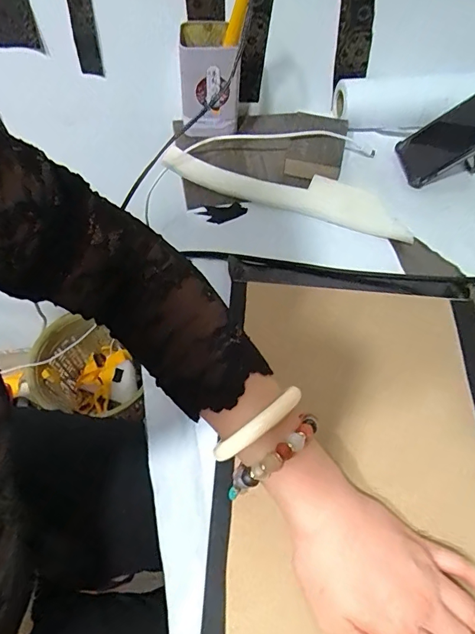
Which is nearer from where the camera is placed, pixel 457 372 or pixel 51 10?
pixel 457 372

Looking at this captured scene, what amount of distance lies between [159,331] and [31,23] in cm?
43.2

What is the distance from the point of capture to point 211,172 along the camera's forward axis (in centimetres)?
52.8

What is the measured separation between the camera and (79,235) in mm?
283

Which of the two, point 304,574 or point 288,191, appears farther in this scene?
point 288,191

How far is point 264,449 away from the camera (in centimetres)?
29.5

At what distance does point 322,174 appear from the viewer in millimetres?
539

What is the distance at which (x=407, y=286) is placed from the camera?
466mm

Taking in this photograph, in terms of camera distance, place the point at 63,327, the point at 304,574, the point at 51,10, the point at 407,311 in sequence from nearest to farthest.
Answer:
the point at 304,574 < the point at 407,311 < the point at 51,10 < the point at 63,327

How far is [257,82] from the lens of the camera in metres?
0.62

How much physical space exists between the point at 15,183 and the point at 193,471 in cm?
28.2

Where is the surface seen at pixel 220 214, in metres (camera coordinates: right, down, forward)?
(-0.021, -0.123, 0.529)

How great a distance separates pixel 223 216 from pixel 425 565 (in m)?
0.40

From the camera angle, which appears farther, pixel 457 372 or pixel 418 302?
pixel 418 302

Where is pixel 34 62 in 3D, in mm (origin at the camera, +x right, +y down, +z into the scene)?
(-248, -310, 533)

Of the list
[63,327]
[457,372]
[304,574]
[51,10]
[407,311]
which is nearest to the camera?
[304,574]

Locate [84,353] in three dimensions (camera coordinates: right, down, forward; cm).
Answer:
(-37.0, 8.8, 105.7)

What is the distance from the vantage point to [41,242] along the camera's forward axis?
0.869 feet

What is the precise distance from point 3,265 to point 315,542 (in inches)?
10.37

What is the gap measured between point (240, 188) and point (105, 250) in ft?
0.88

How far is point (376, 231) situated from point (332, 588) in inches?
14.38

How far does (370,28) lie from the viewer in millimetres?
560

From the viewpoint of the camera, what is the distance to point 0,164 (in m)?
0.25
